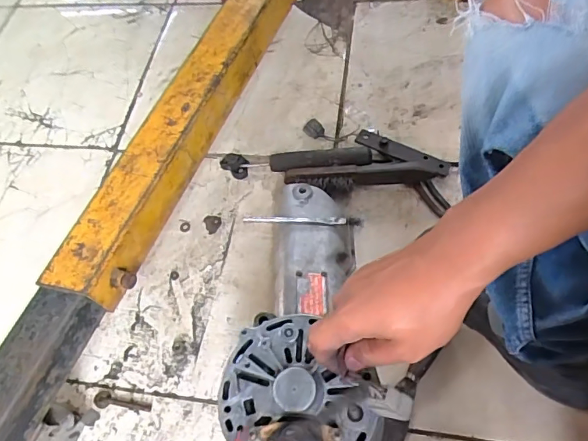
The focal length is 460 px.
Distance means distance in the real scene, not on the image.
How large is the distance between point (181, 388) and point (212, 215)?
266mm

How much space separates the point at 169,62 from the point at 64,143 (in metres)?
0.247

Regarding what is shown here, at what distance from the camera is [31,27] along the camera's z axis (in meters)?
0.974

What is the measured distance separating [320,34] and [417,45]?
0.622 feet

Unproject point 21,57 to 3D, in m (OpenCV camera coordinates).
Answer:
(-0.544, -0.325, 0.927)

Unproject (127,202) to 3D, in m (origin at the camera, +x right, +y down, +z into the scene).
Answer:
(-0.207, -0.023, 0.575)

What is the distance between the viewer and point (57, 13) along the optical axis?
3.250 feet

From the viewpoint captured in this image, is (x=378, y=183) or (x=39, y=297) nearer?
(x=39, y=297)

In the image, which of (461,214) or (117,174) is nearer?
(461,214)

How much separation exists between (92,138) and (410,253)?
71.0 centimetres

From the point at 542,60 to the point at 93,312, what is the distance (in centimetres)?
51.4

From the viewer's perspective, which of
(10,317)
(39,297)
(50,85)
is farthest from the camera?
(50,85)

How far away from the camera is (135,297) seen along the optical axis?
27.02 inches

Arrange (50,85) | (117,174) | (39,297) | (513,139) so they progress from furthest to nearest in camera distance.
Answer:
1. (50,85)
2. (117,174)
3. (39,297)
4. (513,139)

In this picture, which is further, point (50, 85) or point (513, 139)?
point (50, 85)

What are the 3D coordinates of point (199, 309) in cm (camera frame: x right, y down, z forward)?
(-13.6, 12.9, 67.2)

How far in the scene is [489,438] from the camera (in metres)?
0.553

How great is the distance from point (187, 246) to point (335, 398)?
40.9 cm

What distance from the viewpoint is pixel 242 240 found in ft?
2.361

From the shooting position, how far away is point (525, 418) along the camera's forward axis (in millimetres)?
559

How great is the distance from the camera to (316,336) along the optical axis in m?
0.334

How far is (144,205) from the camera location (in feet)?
1.913

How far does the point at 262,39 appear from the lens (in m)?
0.736
